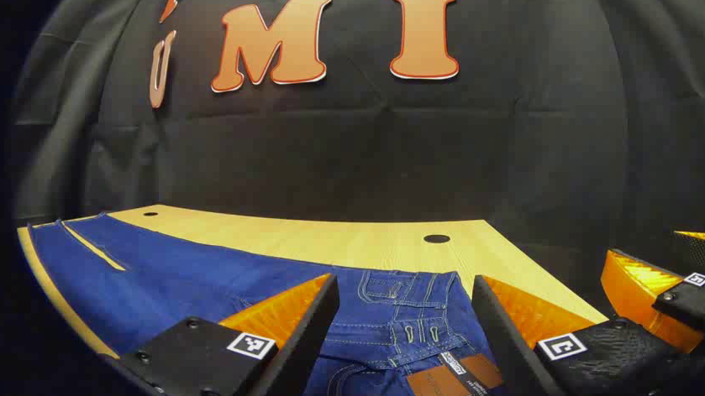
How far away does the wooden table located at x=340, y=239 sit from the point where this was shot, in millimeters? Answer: About 611mm.
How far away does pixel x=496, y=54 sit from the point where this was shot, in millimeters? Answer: About 515mm.
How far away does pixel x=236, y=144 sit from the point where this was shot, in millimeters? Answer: About 737mm.
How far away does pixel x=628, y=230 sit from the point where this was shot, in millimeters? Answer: About 415mm.
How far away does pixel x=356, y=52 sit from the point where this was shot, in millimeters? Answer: About 586mm.
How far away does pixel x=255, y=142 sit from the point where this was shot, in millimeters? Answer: About 720mm.
